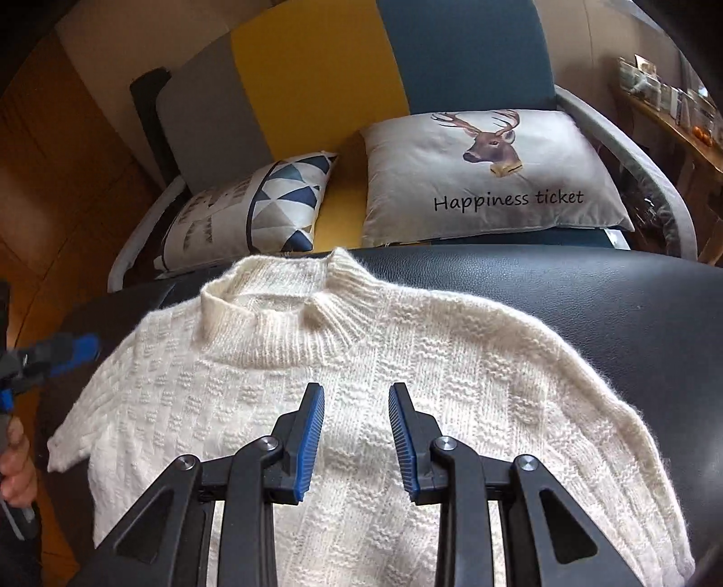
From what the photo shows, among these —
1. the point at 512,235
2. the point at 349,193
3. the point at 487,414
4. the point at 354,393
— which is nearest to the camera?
the point at 487,414

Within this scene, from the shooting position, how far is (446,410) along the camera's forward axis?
0.139 metres

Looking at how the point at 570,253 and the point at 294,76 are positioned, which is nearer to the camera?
the point at 570,253

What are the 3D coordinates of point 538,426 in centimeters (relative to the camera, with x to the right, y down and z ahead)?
(9.7, 5.9, 11.5)

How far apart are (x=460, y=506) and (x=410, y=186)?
0.460 meters

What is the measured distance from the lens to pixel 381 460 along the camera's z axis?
13.6 centimetres

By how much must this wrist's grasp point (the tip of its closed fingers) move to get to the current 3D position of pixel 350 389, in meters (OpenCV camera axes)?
(-0.004, 0.008, 0.031)

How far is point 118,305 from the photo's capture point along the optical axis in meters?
0.380

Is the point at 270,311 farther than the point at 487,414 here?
Yes

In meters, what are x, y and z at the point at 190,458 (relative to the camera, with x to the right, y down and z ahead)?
(-0.050, 0.045, 0.067)

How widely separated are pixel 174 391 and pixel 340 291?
168mm

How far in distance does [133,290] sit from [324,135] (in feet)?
1.810

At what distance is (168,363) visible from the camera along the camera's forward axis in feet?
0.707

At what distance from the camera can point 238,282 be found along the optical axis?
0.229 m

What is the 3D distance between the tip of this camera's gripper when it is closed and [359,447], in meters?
0.039

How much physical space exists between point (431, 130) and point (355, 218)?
0.781 ft

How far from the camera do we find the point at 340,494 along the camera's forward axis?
13.1 cm

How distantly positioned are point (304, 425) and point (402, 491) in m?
0.076

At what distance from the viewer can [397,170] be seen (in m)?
0.435

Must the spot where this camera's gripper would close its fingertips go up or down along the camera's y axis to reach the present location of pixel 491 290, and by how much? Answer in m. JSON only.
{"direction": "up", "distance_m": 0.053}

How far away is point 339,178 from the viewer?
0.642 m

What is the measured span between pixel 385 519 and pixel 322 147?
735 mm

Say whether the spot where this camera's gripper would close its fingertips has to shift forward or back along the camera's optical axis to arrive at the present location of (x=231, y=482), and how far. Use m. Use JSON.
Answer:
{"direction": "back", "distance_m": 0.069}

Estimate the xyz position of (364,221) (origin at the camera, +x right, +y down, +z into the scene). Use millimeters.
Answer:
(18, -169, 488)

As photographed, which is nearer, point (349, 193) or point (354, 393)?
point (354, 393)

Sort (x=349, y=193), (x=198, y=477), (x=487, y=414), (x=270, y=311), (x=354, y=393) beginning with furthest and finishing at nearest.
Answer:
(x=349, y=193), (x=270, y=311), (x=354, y=393), (x=487, y=414), (x=198, y=477)

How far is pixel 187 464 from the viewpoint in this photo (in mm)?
64
